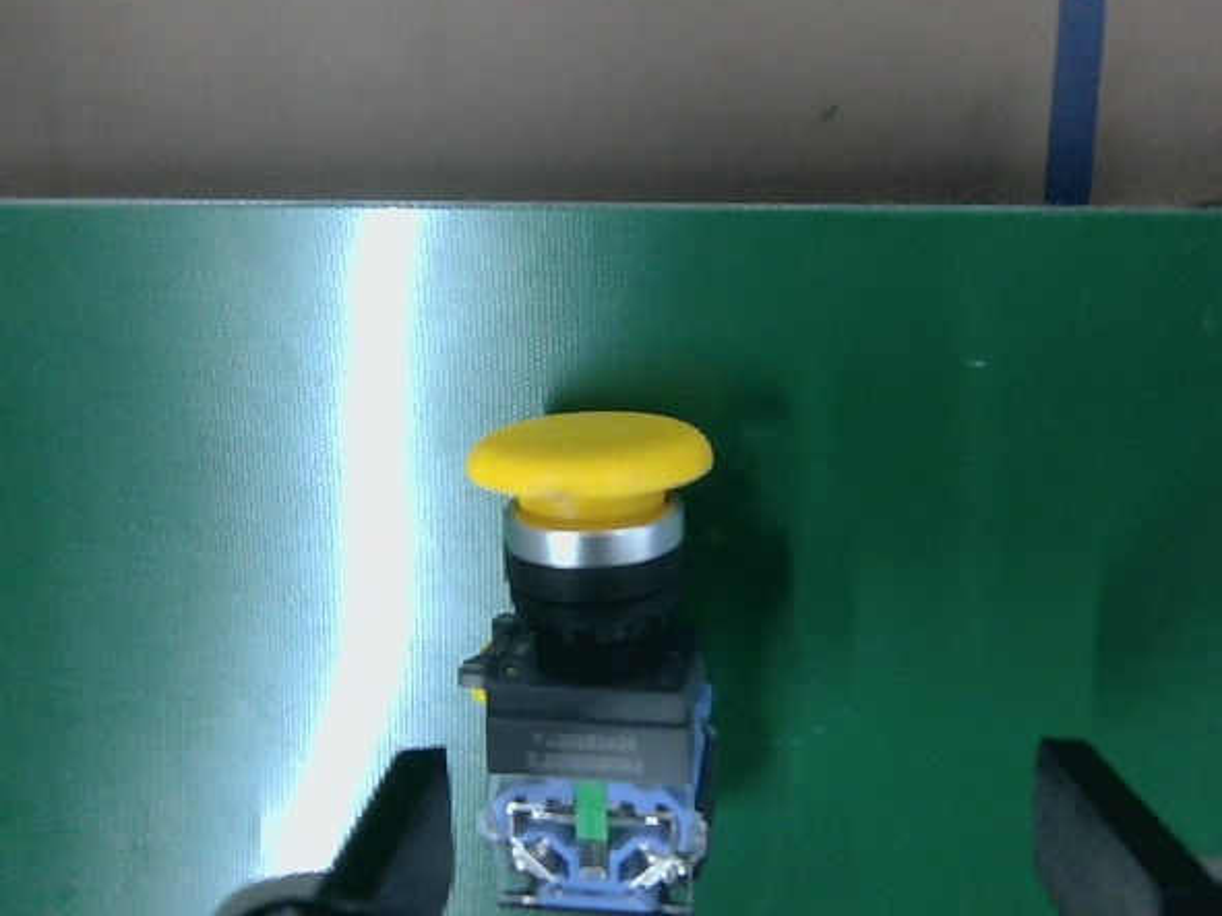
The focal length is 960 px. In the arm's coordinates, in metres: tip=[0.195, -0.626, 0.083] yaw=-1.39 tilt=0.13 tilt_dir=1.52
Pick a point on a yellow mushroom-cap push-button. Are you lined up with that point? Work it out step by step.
Yellow mushroom-cap push-button: at (590, 584)
Spot straight below the gripper: (742, 722)
Offset right in the image ≈ -0.020 m
Offset up in the image ≈ 0.034 m
Image right, in the arm's axes = (cos(yaw), sin(yaw)) = (cos(-1.39), sin(-1.39)) = (0.180, -0.984)
Image up, in the arm's axes = (-sin(yaw), cos(yaw)) = (0.984, 0.180)
Move = offset right × image right + offset up × image up = -0.020 × (0.180, -0.984) + 0.034 × (0.984, 0.180) = (0.030, 0.026) m
Target = tip + move = (0.195, -0.626) + (0.030, 0.026) = (0.225, -0.600) m
Length of the move = √(0.030² + 0.026²) = 0.040 m
Lined up (within 0.02 m)? 0.040 ≥ 0.02, so no
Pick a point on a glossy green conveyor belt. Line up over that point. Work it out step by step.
Glossy green conveyor belt: at (995, 441)
Spot straight below the gripper: (742, 722)
Offset right in the image ≈ 0.045 m
Offset up in the image ≈ 0.053 m
Image right, in the arm's axes = (cos(yaw), sin(yaw)) = (cos(-1.39), sin(-1.39)) = (0.180, -0.984)
Image up, in the arm's axes = (-sin(yaw), cos(yaw)) = (0.984, 0.180)
Move = offset right × image right + offset up × image up = 0.045 × (0.180, -0.984) + 0.053 × (0.984, 0.180) = (0.060, -0.035) m
Target = tip + move = (0.195, -0.626) + (0.060, -0.035) = (0.255, -0.661) m
Length of the move = √(0.060² + (-0.035)²) = 0.069 m
Lined up already (within 0.02 m)? 0.069 ≥ 0.02, so no
